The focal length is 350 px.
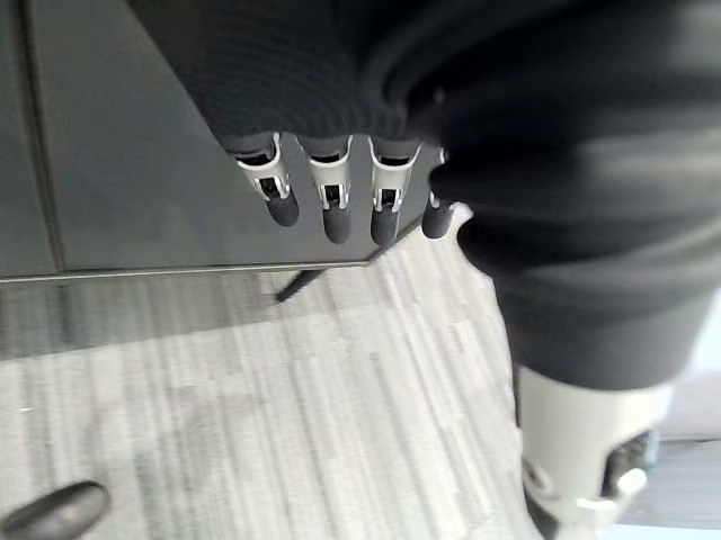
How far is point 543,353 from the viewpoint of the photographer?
7.6 centimetres

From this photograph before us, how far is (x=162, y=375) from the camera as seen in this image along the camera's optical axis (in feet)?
1.937

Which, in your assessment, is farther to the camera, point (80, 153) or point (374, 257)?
point (374, 257)

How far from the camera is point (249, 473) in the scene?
23.83 inches

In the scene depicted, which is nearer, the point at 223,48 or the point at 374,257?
the point at 223,48

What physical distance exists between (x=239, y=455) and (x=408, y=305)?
58.2 centimetres

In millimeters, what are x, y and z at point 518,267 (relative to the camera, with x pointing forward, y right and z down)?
(65, 27, -4)

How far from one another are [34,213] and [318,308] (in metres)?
0.589

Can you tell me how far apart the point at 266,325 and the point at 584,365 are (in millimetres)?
714

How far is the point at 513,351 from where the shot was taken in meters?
0.084

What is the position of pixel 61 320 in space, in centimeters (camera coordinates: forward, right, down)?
(54.1, -46.9, 4.5)

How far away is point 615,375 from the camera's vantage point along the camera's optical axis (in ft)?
0.227

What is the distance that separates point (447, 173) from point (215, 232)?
34.7 cm

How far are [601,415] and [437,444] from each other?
87.5cm

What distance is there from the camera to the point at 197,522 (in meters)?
0.538

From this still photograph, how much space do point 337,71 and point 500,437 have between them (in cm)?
111.1

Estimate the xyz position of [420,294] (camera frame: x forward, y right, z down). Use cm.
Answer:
(107.7, 15.8, 1.1)

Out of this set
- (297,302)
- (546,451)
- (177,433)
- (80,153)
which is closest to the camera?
(546,451)

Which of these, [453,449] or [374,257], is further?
[453,449]

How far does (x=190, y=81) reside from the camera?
0.074 m

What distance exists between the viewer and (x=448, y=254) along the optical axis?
1.270m

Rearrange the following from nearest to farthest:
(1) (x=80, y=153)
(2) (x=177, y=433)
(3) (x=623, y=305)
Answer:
(3) (x=623, y=305) < (1) (x=80, y=153) < (2) (x=177, y=433)

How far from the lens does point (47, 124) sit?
8.12 inches
